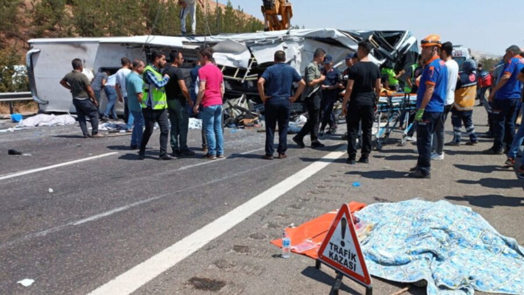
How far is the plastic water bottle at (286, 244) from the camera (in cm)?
390.0
